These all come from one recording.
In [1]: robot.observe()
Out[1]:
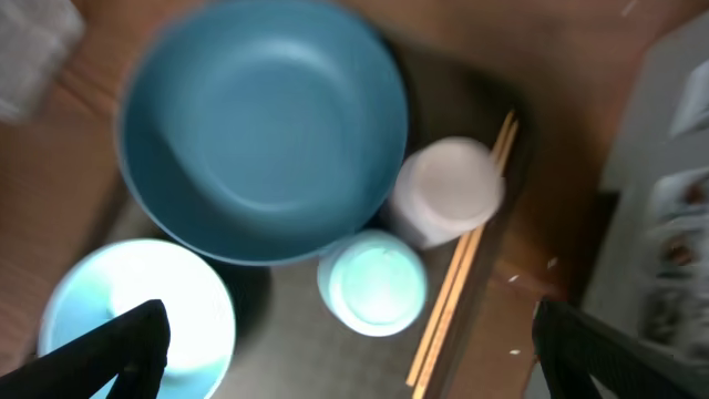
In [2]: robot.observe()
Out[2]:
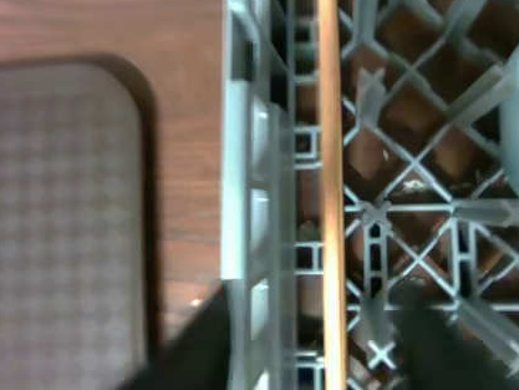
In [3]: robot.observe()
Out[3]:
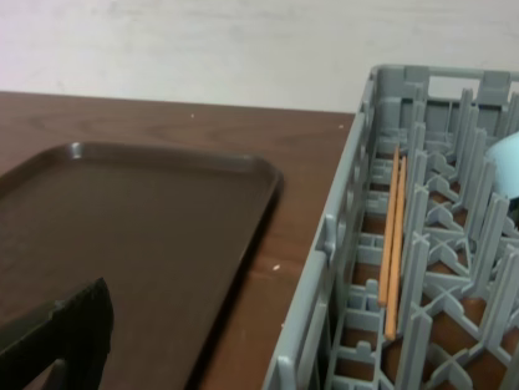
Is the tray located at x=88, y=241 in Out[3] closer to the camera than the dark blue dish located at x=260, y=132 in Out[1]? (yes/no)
No.

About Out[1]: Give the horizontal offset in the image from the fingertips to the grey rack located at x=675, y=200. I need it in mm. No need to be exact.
223 right

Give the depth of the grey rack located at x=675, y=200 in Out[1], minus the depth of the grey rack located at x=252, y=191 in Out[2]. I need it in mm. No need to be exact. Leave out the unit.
79

